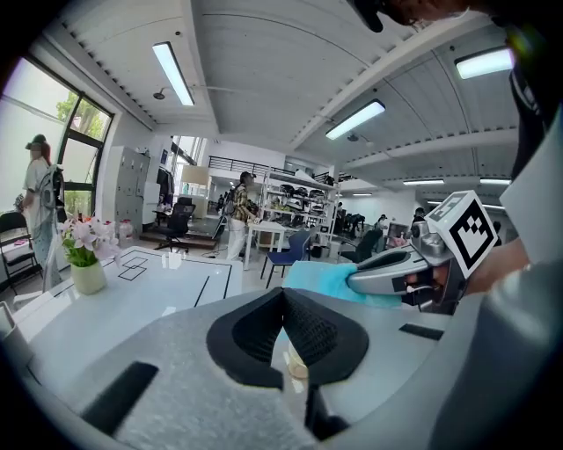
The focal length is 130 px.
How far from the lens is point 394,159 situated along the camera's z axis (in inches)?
94.98

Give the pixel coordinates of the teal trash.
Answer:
(315,276)

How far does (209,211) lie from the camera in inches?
184.72

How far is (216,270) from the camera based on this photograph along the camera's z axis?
1.664 feet

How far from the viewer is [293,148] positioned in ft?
11.025

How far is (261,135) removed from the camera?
10.240 ft

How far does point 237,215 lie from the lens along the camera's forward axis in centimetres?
208.5

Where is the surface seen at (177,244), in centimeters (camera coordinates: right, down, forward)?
(-216.6, 47.5, 233.0)

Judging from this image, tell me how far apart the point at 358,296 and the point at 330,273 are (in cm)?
5.0

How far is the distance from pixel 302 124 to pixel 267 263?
2.958 metres

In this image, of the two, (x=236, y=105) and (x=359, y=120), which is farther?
(x=236, y=105)

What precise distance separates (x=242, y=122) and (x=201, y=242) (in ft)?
9.421

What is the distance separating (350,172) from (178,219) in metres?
4.945

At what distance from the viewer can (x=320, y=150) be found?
3.479m

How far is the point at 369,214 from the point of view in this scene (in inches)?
193.06

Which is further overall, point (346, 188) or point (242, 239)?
point (346, 188)

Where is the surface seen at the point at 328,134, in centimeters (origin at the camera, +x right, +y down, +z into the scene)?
(85.0, -159.8, 208.1)

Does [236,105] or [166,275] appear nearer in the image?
[166,275]
